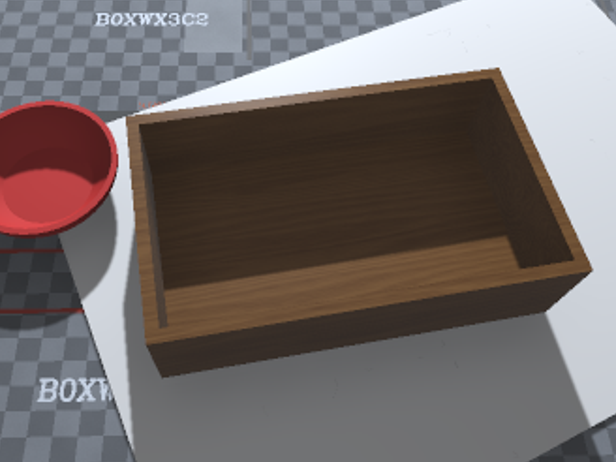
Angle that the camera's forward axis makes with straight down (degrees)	27
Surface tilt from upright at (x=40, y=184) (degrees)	90
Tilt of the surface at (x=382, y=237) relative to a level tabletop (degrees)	0
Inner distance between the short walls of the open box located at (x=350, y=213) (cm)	20.3
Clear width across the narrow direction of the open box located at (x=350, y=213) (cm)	11.7
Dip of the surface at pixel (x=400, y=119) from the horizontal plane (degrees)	90
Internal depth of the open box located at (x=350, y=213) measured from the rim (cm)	5.2
